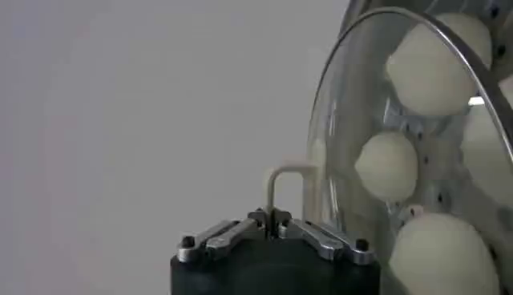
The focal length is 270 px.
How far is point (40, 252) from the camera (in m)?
0.58
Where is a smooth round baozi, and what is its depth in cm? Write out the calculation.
Position in the image: (385, 165)
Edges: (386, 132), (386, 200)
Size in the image = 200 - 132 = 68 px
Physical size ≈ 6.9 cm
Distance from the camera = focal length * physical size / size in the image = 270 * 6.9 / 68 = 27.4 cm
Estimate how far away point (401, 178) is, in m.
0.25
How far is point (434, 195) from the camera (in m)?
0.23
